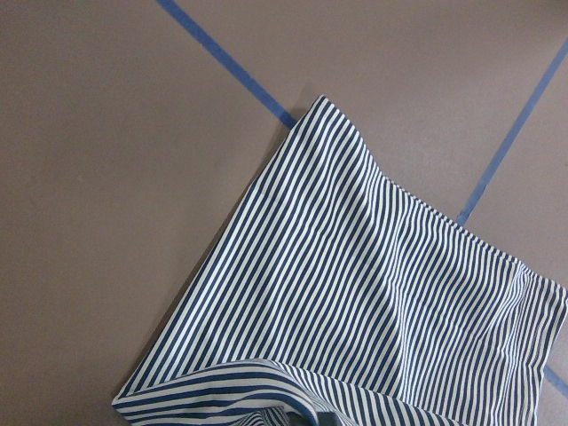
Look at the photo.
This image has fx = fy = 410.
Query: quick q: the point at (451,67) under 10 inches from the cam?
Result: no
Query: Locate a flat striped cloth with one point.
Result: (355,294)
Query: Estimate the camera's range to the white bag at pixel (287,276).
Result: not in frame
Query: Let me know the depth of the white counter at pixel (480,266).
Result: no white counter in view
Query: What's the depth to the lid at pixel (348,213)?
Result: not in view
